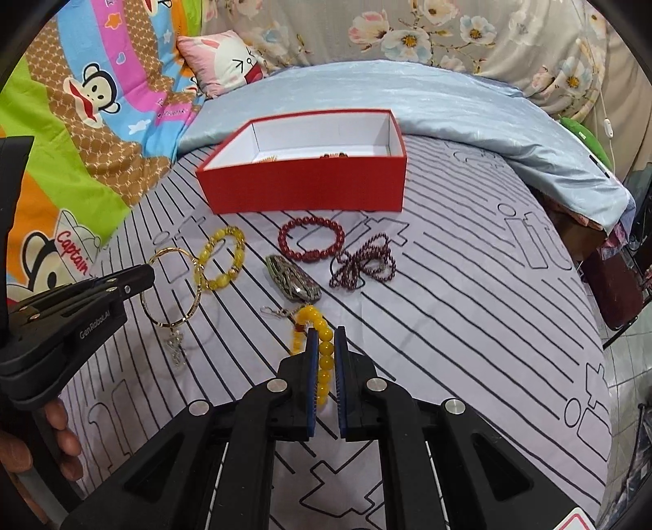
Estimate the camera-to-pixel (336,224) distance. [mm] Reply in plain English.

It's 246 millimetres away.

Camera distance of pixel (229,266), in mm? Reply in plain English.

235 millimetres from the camera.

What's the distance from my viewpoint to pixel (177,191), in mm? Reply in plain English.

The camera is 347 millimetres from pixel (177,191).

